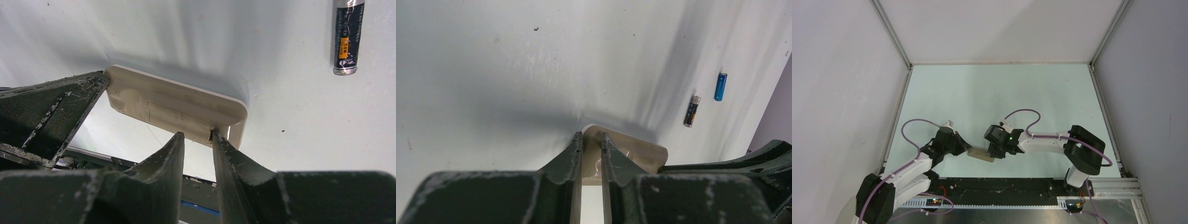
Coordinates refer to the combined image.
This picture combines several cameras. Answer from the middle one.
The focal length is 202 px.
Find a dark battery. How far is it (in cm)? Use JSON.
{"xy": [692, 112], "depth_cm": 26.4}
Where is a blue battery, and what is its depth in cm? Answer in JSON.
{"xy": [720, 87], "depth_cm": 30.0}
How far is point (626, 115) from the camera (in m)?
0.19
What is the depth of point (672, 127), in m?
0.26
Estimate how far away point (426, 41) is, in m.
0.08
